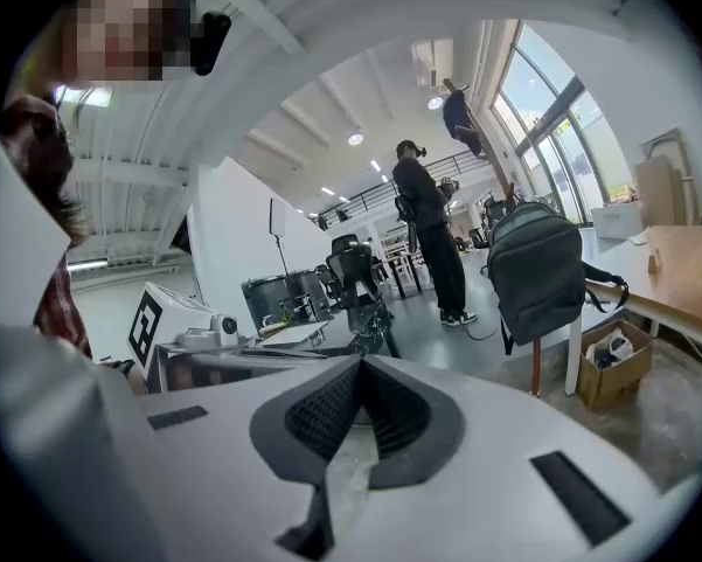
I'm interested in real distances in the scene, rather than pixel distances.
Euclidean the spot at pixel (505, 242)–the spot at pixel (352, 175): 674.4 centimetres
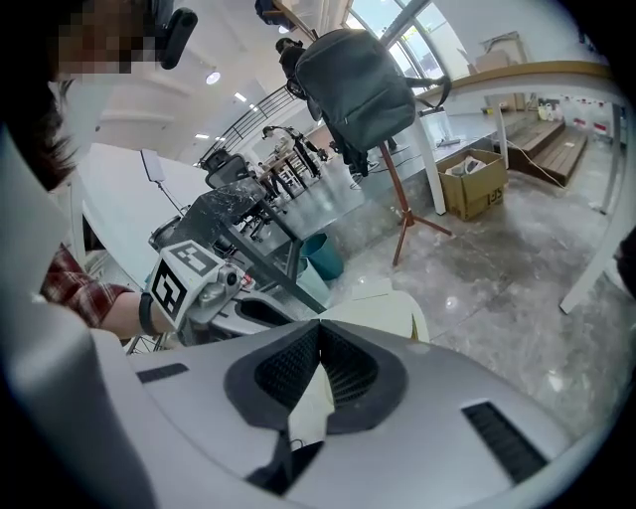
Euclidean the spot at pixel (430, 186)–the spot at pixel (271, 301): 111.5 centimetres
